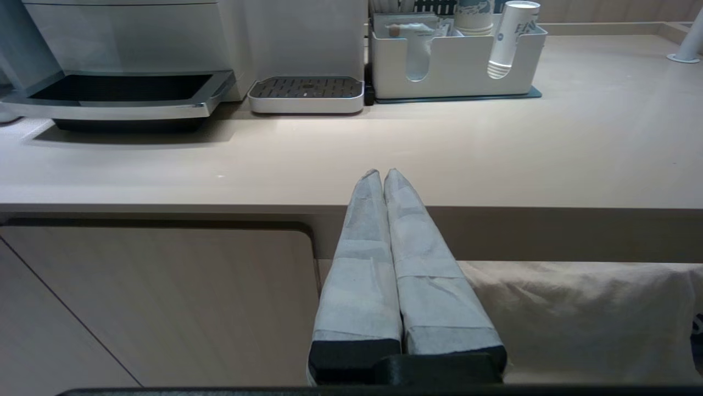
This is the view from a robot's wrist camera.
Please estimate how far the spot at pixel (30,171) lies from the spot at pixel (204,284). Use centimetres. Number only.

27.4

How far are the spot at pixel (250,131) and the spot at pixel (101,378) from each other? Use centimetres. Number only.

63.0

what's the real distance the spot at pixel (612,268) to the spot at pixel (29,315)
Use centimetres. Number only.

105.7

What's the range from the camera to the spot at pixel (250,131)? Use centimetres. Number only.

55.2

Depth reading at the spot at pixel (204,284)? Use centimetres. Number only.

51.2

